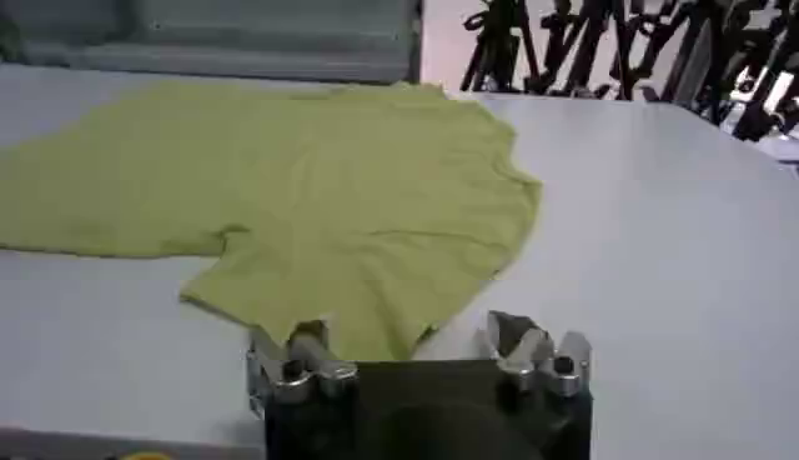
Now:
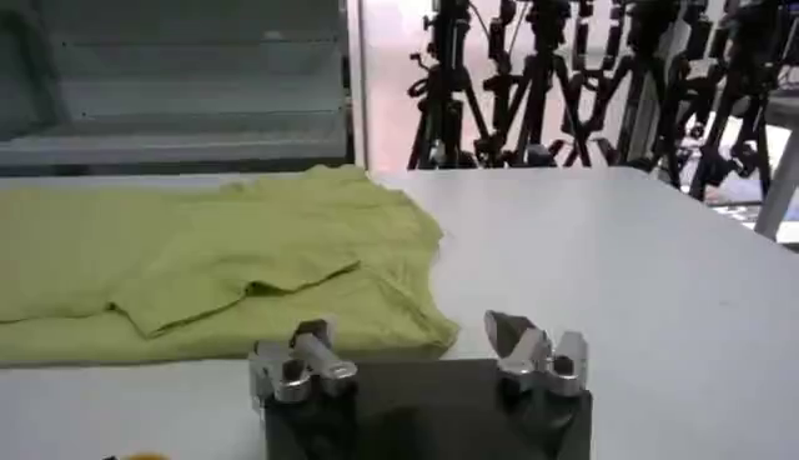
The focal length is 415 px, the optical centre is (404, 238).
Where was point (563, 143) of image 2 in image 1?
[609, 88]
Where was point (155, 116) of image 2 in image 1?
[223, 32]
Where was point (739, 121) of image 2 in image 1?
[790, 77]
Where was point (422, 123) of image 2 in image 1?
[475, 58]
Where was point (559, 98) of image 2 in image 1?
[613, 41]
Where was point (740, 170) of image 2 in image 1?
[781, 126]
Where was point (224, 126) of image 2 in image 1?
[290, 46]
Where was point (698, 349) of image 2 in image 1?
[704, 218]
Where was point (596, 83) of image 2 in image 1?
[651, 28]
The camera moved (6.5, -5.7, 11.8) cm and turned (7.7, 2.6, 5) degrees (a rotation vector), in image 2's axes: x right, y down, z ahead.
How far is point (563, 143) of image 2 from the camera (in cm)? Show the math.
In image 1: (609, 88)
Lens distortion: small
Without the rotation = (609, 88) rotated by (-7.7, -2.6, -5) degrees = (568, 136)
Parallax in y = 136 - 143 = -7 px, too small to triangulate
Depth by eye ≈ 126.2 cm
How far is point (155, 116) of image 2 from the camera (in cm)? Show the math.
In image 1: (223, 32)
Lens distortion: small
Without the rotation = (223, 32) rotated by (-7.7, -2.6, -5) degrees = (196, 110)
Parallax in x = 196 - 155 = 41 px
Pixels from centre = 196 - 404 = -208 px
Depth = (focal length · move right - pixels from centre · move ahead) / parallax = (415 · 6.5 - (-208) · 11.8) / 41 = (2697.5 - (-2454.4)) / 41 = 5151.9 / 41 = 125.7 cm
